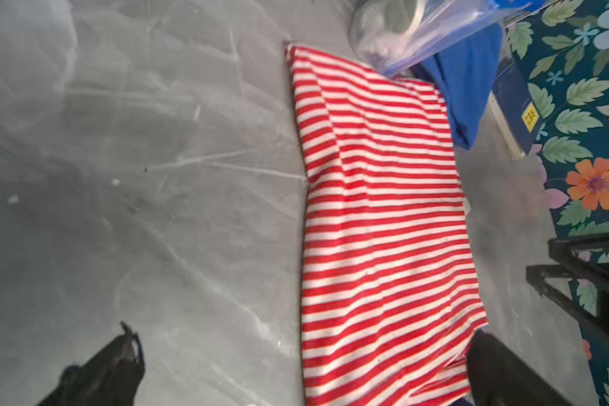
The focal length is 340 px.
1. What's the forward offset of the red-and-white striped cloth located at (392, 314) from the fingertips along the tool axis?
Approx. 12.9cm.
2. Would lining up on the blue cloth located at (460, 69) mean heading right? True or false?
True.
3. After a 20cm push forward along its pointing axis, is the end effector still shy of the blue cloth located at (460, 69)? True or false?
True.
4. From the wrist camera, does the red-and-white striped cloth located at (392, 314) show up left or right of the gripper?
Pretty sure it's right.
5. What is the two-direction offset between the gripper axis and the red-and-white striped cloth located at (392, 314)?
It's 7.0cm to the right and 13.6cm down in the gripper's frame.
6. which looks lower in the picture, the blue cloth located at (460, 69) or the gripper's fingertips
The gripper's fingertips are lower in the picture.
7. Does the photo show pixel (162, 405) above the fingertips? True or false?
False.
